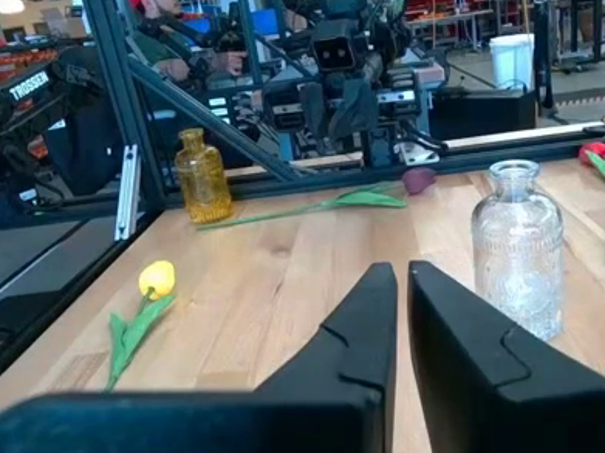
Question: I'd like the distance from the camera to the spot at 526,44.
(A) 601.8 centimetres
(B) 429.5 centimetres
(C) 843.3 centimetres
Answer: B

Question: What's the camera's distance to the spot at 101,17?
(A) 34.8 centimetres
(B) 70.9 centimetres
Answer: B

Question: What's the distance to the spot at 466,206 from the camera position?
(A) 148.8 centimetres
(B) 61.7 centimetres
(C) 95.8 centimetres
Answer: B

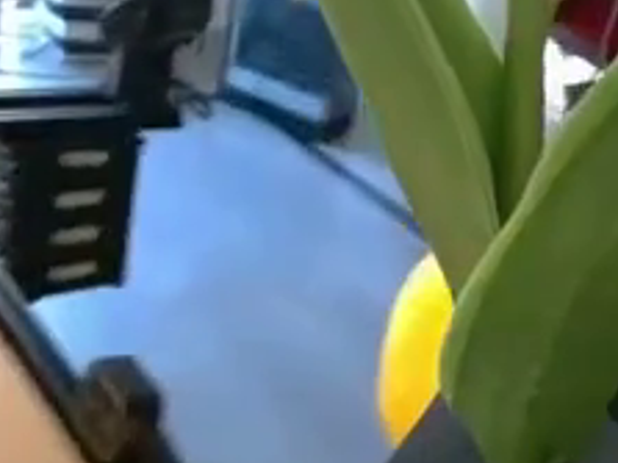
Question: I'd like the distance from the camera to the spot at 45,239.
(A) 60.0 centimetres
(B) 96.7 centimetres
Answer: B

Question: What's the camera's distance to the spot at 37,120?
(A) 90.7 centimetres
(B) 39.6 centimetres
(C) 59.9 centimetres
Answer: A

Question: What's the distance to the spot at 586,223 from the camera position?
(A) 4.6 centimetres
(B) 1.5 centimetres
(C) 2.7 centimetres
(D) 8.0 centimetres
Answer: D

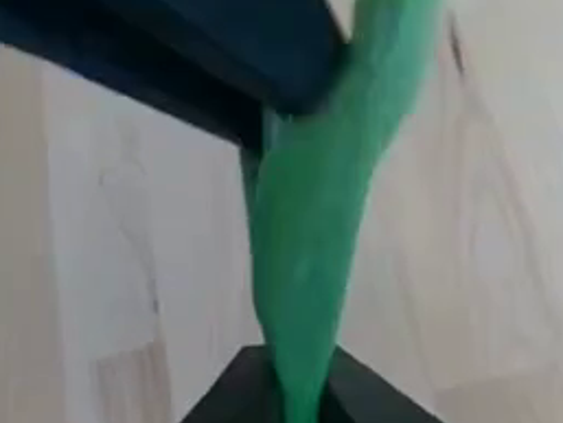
Question: I'd like the distance from the camera to the spot at 213,421.
(A) 7.6 centimetres
(B) 12.5 centimetres
Answer: A

Question: What's the camera's distance to the spot at 3,71?
(A) 70.1 centimetres
(B) 36.0 centimetres
Answer: B

Question: What's the distance to the spot at 3,349 from the camera position?
(A) 46.6 centimetres
(B) 29.7 centimetres
Answer: B

